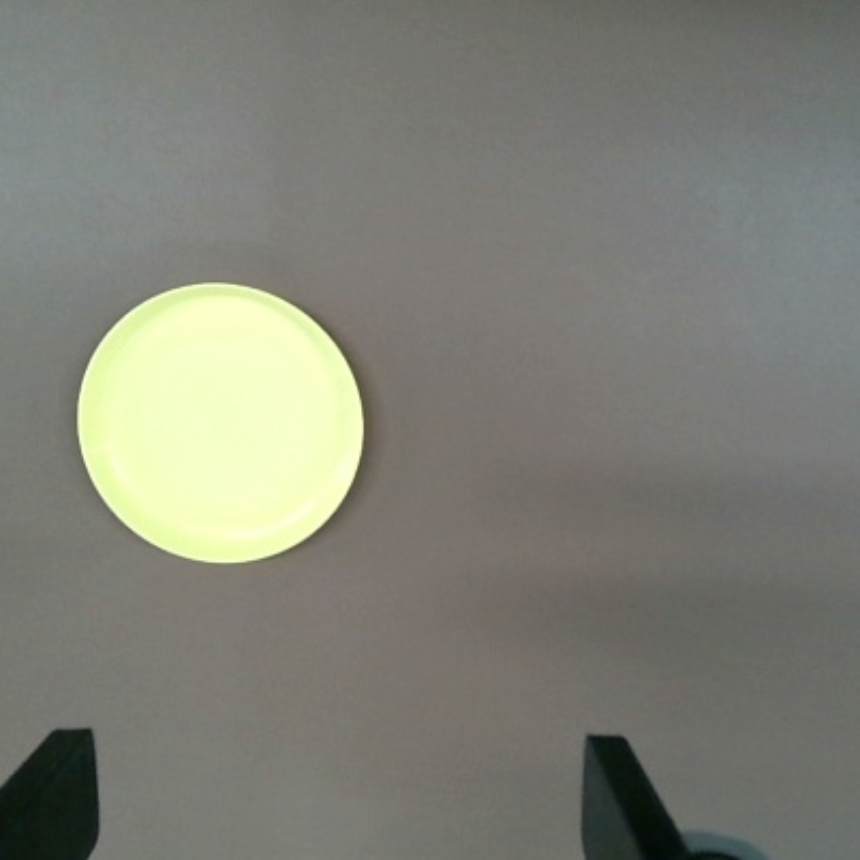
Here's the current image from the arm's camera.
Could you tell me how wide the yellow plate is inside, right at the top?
approx. 7 inches

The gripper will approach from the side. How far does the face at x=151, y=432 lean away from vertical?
approx. 88 degrees

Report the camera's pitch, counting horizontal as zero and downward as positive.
approx. 80 degrees

